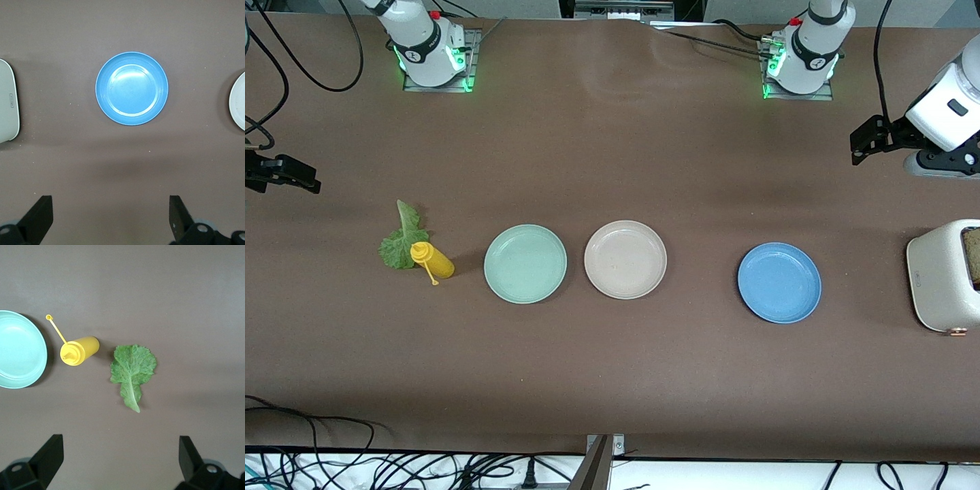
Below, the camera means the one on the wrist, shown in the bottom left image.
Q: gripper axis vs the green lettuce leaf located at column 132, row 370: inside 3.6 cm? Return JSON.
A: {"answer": true}
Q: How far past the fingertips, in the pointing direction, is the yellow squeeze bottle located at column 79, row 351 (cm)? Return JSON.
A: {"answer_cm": 21.1}
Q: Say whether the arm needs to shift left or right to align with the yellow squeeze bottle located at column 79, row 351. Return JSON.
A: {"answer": "left"}
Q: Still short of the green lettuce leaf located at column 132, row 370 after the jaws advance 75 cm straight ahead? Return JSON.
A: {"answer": false}
